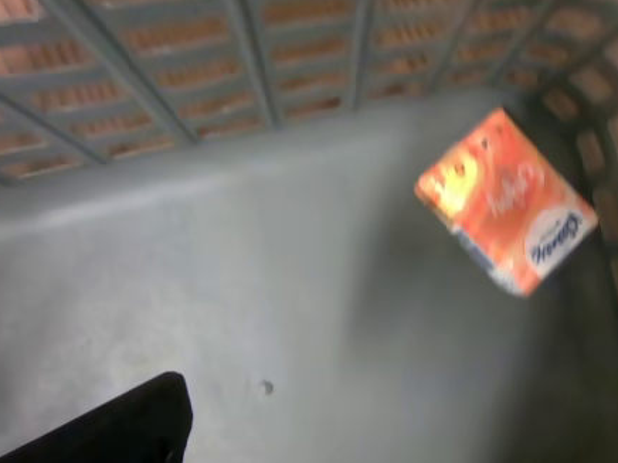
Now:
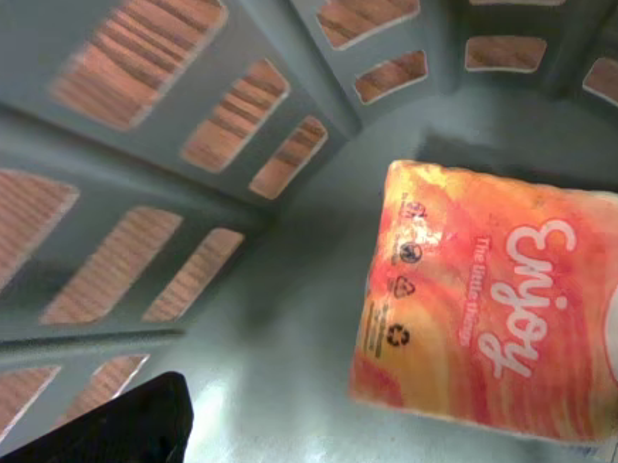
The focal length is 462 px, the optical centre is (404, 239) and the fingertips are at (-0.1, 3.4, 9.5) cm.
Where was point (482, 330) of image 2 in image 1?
[490, 190]
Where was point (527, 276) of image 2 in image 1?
[518, 183]
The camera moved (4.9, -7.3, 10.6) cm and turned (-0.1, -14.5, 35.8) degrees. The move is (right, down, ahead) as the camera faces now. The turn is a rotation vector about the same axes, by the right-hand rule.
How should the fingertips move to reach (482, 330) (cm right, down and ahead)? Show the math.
In image 1: (490, 190)
Lens distortion: small
Without the rotation = (490, 190) rotated by (0.1, 14.5, -35.8) degrees = (561, 105)
Parallax in y = 105 - 330 = -225 px
Pixels from centre = 105 - 239 = -134 px
Depth = (focal length * move down - pixels from centre * move ahead) / parallax = (462 * (-7.3) - (-134) * 10.6) / (-225) = (-3372.6 - (-1420.4)) / (-225) = -1952.2 / (-225) = 8.7 cm
Right of the camera = (x - centre x) * depth / focal length = (482 - 404) * 8.7 / 462 = 1.5 cm
Down from the camera = (y - centre y) * depth / focal length = (330 - 239) * 8.7 / 462 = 1.7 cm
Offset = (right, down, depth) - fingertips = (1.5, 1.7, 8.7) - (-0.1, 3.4, 9.5) = (1.6, -1.7, -0.8) cm
If I closed now, would that point be between the fingertips? no
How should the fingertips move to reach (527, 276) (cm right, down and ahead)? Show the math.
In image 1: (518, 183)
Lens distortion: small
Without the rotation = (518, 183) rotated by (0.1, 14.5, -35.8) degrees = (583, 79)
Parallax in y = 79 - 276 = -197 px
Pixels from centre = 79 - 239 = -160 px
Depth = (focal length * move down - pixels from centre * move ahead) / parallax = (462 * (-7.3) - (-160) * 10.6) / (-197) = (-3372.6 - (-1696)) / (-197) = -1676.6 / (-197) = 8.5 cm
Right of the camera = (x - centre x) * depth / focal length = (527 - 404) * 8.5 / 462 = 2.3 cm
Down from the camera = (y - centre y) * depth / focal length = (276 - 239) * 8.5 / 462 = 0.7 cm
Offset = (right, down, depth) - fingertips = (2.3, 0.7, 8.5) - (-0.1, 3.4, 9.5) = (2.4, -2.7, -1.0) cm
If I closed now, would that point be between the fingertips? no
